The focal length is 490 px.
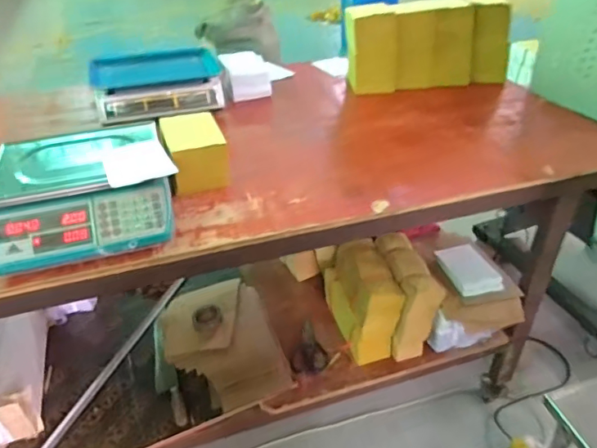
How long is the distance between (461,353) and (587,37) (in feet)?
2.803

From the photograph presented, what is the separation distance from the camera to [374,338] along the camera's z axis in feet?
4.014

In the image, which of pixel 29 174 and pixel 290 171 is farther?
pixel 290 171

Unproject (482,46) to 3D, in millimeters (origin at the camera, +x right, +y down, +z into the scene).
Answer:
(514, -496, 1349)

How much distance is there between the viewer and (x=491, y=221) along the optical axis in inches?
73.89

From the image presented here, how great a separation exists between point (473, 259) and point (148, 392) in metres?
0.893

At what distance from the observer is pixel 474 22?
4.281 feet

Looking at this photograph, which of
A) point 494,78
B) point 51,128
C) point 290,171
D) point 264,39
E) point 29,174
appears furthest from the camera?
point 264,39

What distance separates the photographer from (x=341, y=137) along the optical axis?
1.148 metres

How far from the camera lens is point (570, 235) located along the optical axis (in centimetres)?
148.4

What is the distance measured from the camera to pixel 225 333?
3.911 feet

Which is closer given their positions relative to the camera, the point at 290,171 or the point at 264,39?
the point at 290,171

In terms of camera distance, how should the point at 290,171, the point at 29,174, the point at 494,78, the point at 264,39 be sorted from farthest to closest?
the point at 264,39 > the point at 494,78 > the point at 290,171 > the point at 29,174

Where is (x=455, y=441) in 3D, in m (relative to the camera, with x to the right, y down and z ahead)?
(0.474, 0.658, 1.488)

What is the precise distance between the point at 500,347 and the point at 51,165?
1184 mm

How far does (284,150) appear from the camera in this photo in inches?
45.80

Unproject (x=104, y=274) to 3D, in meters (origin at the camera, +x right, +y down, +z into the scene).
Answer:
(-0.325, 0.084, 0.810)

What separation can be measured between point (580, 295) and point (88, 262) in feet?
4.782

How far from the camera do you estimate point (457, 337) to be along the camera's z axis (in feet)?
4.078

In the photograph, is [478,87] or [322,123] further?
[478,87]

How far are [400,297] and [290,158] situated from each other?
0.428 meters

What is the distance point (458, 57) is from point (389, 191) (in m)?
0.629

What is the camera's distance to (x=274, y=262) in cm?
151.3
